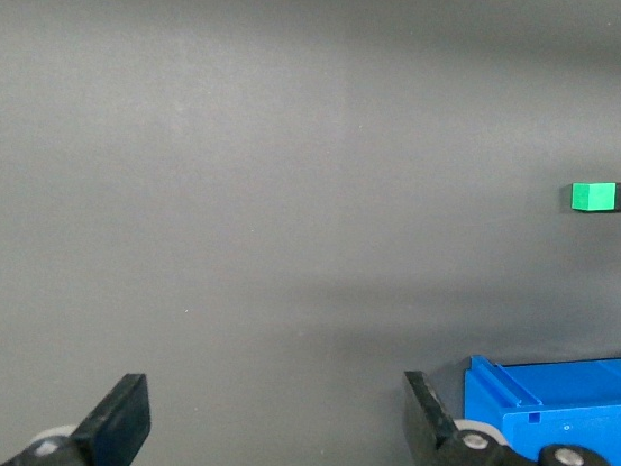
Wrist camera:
### Depth of point (193,442) from the viewer?
619 mm

### Tell me the distance from the viewpoint to point (199,464).
624 mm

### Which is closer to where the photo was taken from, point (346,36) or point (417,442)?
point (417,442)

### Guess how far point (501,338) is from the lens.
625 mm

### how far point (501,338) from point (193,442)
468 mm

### Checking: how far is point (450,409) from my camera right now?
635 mm

